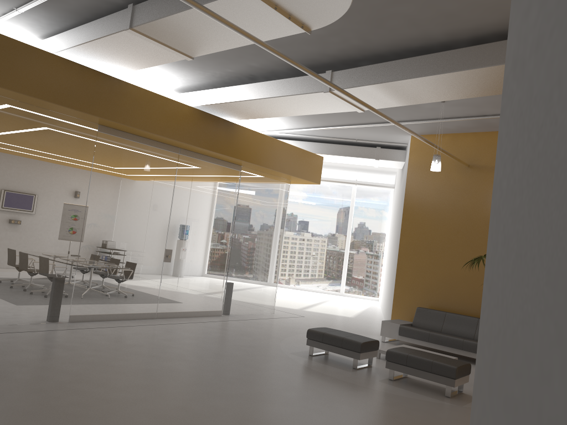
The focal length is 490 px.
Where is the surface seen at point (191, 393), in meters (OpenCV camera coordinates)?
(-0.97, 1.92, 5.19)

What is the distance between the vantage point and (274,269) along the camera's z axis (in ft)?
38.8

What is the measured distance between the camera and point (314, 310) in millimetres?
13464

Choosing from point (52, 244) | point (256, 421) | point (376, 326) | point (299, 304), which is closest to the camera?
point (256, 421)

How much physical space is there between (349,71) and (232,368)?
4.43m

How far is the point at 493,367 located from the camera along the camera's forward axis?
2.60 m

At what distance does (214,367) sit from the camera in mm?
6326

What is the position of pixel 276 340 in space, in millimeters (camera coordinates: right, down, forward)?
(-131, 2249, 8616)

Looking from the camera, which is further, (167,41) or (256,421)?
(167,41)

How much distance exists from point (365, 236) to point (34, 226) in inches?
534

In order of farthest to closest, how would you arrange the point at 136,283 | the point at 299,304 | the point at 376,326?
the point at 299,304
the point at 376,326
the point at 136,283

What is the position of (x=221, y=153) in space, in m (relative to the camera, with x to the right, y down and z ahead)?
(-1.21, -1.17, 9.65)

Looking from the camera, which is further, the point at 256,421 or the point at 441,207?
the point at 441,207

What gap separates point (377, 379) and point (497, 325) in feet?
14.7

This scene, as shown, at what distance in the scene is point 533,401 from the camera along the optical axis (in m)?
1.98

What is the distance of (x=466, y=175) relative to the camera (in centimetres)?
1022

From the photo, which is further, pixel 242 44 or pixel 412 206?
pixel 412 206

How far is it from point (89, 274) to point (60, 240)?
78 cm

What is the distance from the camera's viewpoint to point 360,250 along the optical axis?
1905 centimetres

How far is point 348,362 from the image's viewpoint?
299 inches

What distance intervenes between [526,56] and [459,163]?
318 inches

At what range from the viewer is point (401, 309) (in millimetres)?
10745

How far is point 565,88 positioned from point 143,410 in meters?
4.22
